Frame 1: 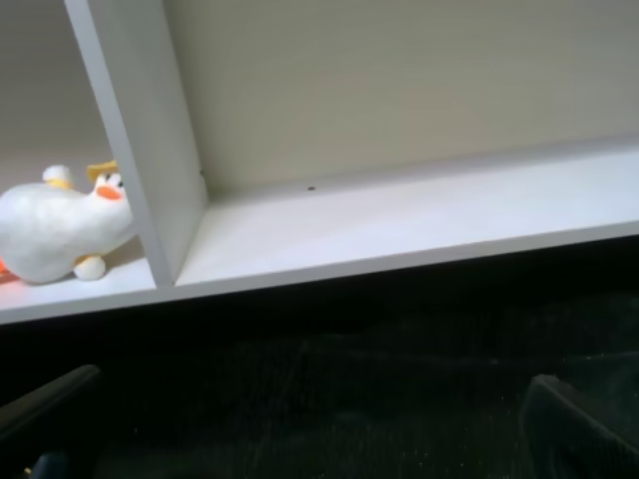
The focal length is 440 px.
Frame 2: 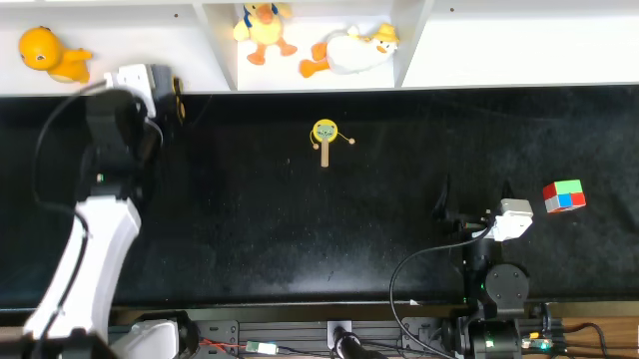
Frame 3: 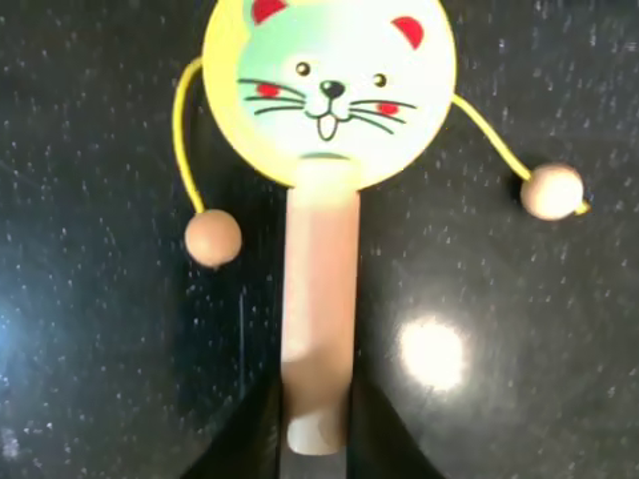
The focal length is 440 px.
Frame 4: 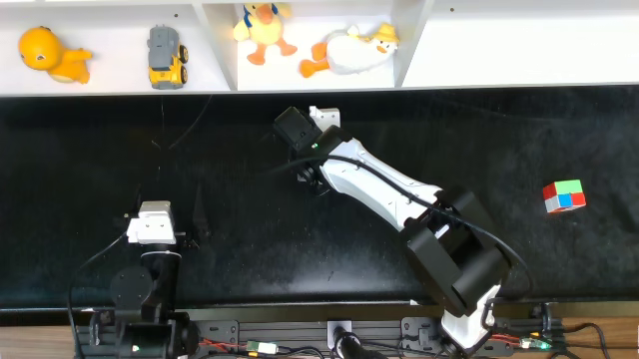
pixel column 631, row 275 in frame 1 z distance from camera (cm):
39.6
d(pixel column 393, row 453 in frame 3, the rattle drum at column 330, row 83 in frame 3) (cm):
6.6
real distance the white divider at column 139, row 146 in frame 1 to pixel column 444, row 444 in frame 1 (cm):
27.6
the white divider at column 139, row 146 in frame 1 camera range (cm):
28.8
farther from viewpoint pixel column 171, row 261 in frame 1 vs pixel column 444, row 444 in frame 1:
pixel column 171, row 261 in frame 1
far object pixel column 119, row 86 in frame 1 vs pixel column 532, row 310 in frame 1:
pixel column 532, row 310 in frame 1
